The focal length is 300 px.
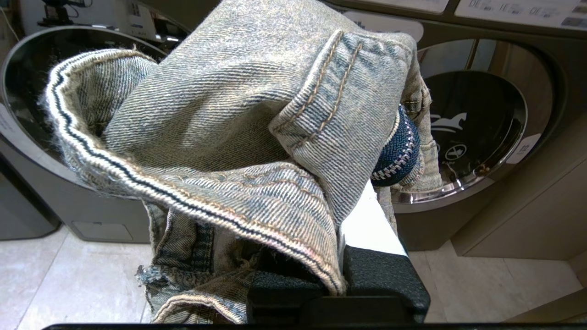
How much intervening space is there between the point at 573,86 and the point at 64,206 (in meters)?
1.289

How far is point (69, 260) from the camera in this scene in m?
0.986

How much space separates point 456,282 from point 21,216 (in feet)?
4.962

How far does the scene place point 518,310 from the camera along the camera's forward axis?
44.41 inches

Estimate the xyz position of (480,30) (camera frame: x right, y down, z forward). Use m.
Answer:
(0.314, -0.223, 0.490)

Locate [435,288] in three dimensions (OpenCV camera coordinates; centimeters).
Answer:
(53.1, 46.0, 109.2)

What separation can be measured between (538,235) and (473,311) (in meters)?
0.377

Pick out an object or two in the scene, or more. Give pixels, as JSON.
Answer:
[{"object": "dark blue zipper", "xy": [398, 151]}]

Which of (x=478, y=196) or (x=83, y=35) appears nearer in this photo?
(x=83, y=35)

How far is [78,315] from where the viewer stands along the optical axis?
2.902ft

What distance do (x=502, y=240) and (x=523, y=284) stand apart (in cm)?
26.7

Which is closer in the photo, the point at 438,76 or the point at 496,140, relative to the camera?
the point at 438,76

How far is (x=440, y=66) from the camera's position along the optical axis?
21.64 inches

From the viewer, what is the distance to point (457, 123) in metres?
0.668

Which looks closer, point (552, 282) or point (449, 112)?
point (449, 112)

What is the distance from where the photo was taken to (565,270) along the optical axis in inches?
49.19

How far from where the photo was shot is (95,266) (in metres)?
0.985

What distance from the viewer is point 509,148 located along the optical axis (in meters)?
0.742
